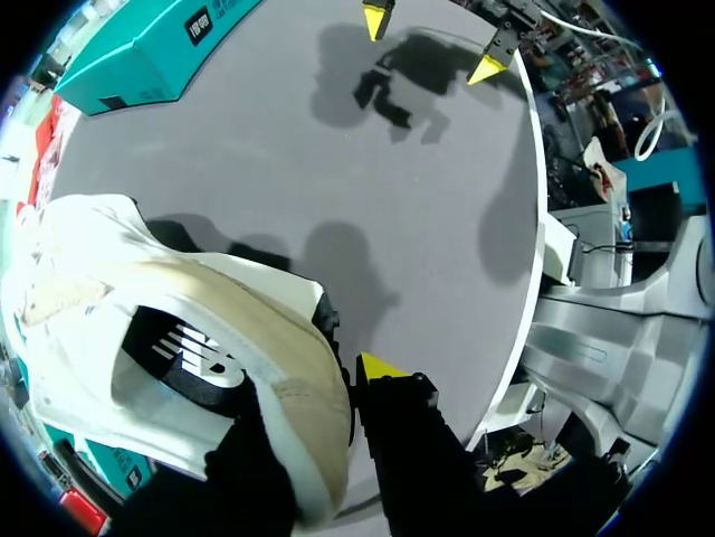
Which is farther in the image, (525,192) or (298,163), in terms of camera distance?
(525,192)

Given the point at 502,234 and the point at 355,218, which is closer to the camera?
the point at 355,218

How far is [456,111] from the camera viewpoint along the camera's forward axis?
0.280m

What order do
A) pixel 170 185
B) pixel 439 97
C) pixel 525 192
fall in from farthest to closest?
pixel 525 192 > pixel 439 97 > pixel 170 185

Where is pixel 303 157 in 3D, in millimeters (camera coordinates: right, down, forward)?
(-50, -125, 250)

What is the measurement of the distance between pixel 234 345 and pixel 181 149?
0.962 feet

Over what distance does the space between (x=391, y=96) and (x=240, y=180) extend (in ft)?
0.753

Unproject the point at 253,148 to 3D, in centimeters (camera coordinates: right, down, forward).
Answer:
(-11.1, -13.9, 24.0)

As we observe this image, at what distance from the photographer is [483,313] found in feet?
0.980

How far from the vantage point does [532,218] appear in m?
0.313

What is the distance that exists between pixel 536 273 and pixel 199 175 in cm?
53.8

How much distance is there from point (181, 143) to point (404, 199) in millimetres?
301

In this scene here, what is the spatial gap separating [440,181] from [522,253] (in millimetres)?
190

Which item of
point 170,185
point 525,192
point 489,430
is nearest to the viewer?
point 170,185

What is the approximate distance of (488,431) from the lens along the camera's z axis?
596 mm

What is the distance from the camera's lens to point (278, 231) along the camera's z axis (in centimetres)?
25.0

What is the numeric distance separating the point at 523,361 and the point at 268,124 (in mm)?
860

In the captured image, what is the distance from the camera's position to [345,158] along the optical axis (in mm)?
258

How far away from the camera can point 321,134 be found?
0.252 meters

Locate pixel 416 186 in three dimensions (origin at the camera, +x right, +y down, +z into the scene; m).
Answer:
(0.085, -0.098, 0.273)

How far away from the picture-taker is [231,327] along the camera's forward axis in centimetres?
6.9

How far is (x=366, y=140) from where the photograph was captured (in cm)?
26.0

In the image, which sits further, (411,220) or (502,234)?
(502,234)
